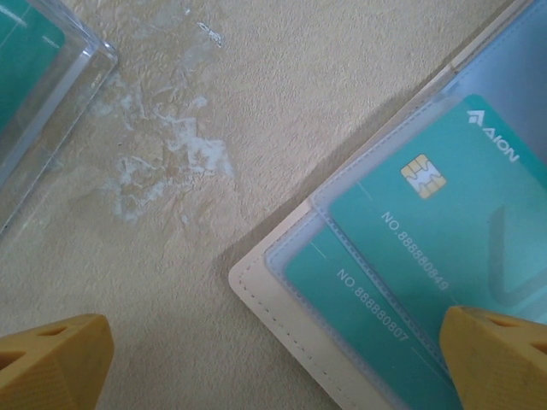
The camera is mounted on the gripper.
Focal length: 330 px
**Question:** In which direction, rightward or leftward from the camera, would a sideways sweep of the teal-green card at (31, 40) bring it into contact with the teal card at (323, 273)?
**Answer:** rightward

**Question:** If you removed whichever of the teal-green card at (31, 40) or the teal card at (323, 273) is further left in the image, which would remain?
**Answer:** the teal card

